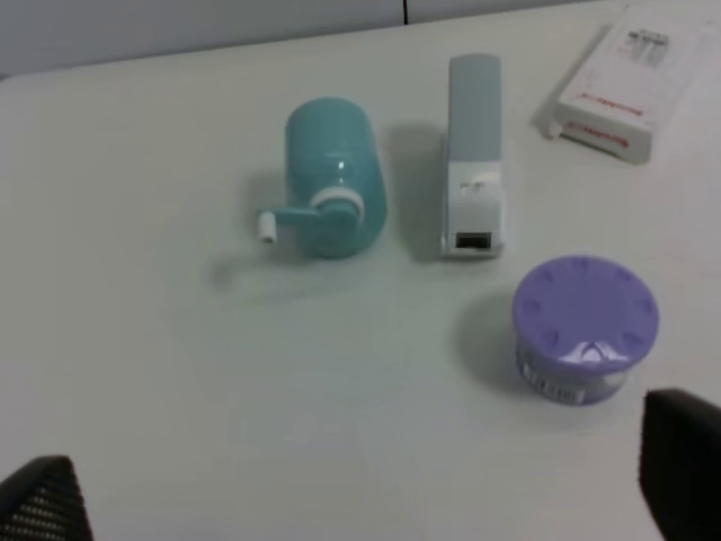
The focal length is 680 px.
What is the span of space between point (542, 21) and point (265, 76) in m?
0.260

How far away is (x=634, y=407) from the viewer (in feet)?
1.305

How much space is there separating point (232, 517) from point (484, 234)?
229 millimetres

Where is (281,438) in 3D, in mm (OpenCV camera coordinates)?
(-50, 97, 402)

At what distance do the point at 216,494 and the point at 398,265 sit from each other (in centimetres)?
18.9

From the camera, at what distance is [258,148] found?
1.840 feet

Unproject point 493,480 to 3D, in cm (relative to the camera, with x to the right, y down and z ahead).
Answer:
(7.0, 11.4, 37.8)

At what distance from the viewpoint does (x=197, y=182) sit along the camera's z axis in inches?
21.32

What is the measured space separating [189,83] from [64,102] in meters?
0.115

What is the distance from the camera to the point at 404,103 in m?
0.580

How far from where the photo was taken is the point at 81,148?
1.908ft

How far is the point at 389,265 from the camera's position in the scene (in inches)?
18.71

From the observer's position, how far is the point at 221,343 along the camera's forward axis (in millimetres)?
447

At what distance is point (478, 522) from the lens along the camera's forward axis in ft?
1.196

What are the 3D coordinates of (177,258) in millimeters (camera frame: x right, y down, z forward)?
(-137, -11, 494)

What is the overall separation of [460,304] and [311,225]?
0.363 ft

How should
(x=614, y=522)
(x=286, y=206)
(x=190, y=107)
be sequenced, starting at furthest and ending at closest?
(x=190, y=107) > (x=286, y=206) > (x=614, y=522)

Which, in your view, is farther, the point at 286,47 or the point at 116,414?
the point at 286,47

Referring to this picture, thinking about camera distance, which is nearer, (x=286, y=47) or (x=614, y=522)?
(x=614, y=522)

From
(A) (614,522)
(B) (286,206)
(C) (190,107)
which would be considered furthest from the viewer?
(C) (190,107)

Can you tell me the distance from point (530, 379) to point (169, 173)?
0.327 m

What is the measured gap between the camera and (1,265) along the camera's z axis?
508 mm

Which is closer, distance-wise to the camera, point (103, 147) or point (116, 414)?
point (116, 414)
